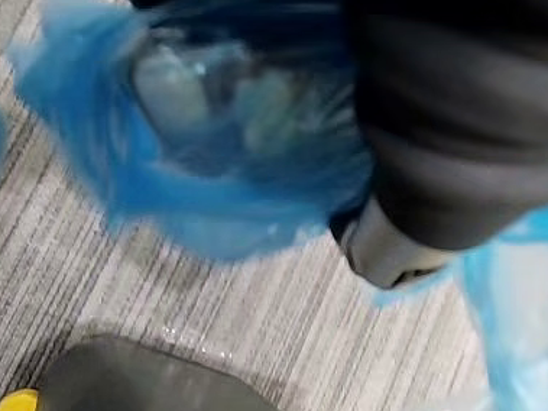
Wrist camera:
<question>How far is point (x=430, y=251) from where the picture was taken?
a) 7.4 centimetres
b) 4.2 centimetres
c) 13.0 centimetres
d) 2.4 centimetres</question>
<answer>a</answer>
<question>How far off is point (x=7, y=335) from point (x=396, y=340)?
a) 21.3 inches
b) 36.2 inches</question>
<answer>a</answer>
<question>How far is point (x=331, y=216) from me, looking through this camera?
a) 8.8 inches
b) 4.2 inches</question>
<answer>b</answer>
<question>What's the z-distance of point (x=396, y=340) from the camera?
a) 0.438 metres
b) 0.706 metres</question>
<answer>b</answer>
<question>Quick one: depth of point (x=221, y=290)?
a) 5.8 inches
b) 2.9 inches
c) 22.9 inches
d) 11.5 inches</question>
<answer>c</answer>
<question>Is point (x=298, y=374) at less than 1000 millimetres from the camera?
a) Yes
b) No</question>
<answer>a</answer>
